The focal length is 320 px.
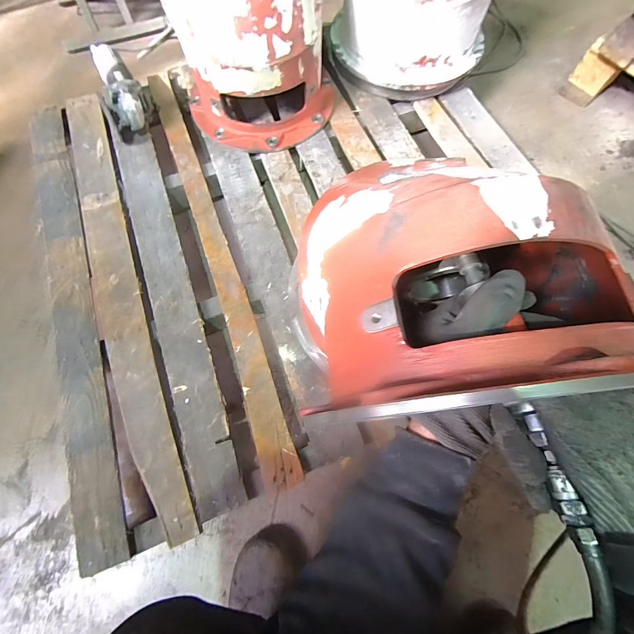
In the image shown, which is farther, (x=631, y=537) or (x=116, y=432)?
(x=116, y=432)

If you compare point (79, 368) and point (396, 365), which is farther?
point (79, 368)

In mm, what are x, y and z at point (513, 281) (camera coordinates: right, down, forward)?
(149, -27, 240)

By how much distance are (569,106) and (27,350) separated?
145.1 cm

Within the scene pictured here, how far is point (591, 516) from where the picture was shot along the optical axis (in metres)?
0.196

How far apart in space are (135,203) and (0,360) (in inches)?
17.65

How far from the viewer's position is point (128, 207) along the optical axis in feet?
2.130

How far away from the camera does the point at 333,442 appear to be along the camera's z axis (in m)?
0.498

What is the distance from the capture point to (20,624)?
525mm

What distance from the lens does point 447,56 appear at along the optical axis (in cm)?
67.6

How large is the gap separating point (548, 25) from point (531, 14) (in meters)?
0.072

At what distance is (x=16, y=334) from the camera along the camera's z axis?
685 millimetres

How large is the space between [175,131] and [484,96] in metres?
0.816

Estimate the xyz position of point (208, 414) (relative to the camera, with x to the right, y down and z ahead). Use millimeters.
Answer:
(-176, 159, 514)

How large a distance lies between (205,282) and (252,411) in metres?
0.320

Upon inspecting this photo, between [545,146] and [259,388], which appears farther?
[545,146]

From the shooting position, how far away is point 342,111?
0.736 m

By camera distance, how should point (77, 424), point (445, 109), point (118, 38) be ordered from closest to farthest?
point (77, 424)
point (445, 109)
point (118, 38)

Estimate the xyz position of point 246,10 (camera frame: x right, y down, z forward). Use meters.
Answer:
(-0.116, -0.506, 0.523)

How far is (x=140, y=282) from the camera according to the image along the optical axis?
600mm

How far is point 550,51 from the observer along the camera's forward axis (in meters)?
0.936

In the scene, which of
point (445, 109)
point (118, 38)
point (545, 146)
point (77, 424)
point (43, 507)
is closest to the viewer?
point (77, 424)

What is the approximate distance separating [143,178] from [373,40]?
1.851 ft
